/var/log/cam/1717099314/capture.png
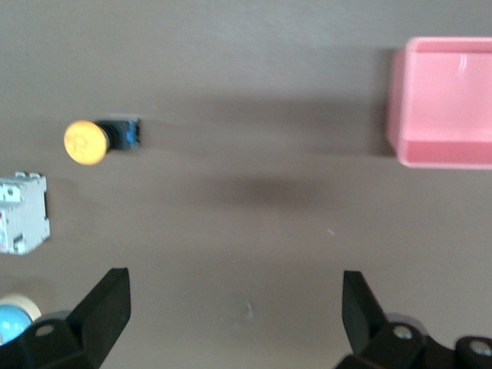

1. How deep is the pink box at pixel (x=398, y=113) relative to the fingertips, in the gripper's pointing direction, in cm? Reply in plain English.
The axial distance from the jaws to the pink box at pixel (x=398, y=113) is 18.1 centimeters.
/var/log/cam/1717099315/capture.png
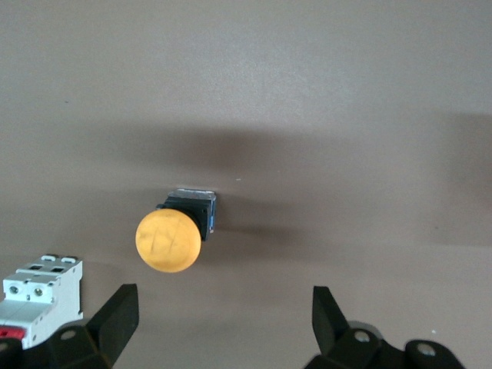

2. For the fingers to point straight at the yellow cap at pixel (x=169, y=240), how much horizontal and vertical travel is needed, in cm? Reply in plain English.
Depth aside, aligning with the yellow cap at pixel (x=169, y=240) needs a move of 3.5 centimeters to the left and 2.7 centimeters up.
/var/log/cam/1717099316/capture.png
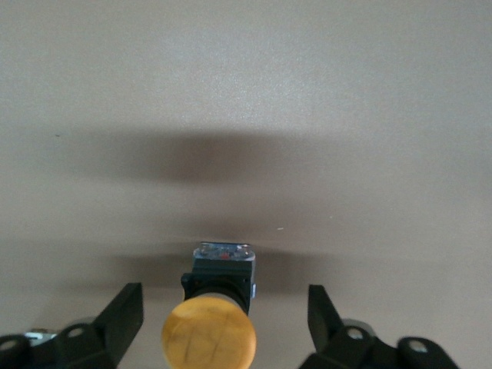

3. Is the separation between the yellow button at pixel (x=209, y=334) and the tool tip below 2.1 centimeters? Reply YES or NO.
NO.
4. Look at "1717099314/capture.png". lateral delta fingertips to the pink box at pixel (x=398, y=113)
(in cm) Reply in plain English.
I need to move sideways to line up with the pink box at pixel (x=398, y=113), and the move is 13.7 centimeters to the right.
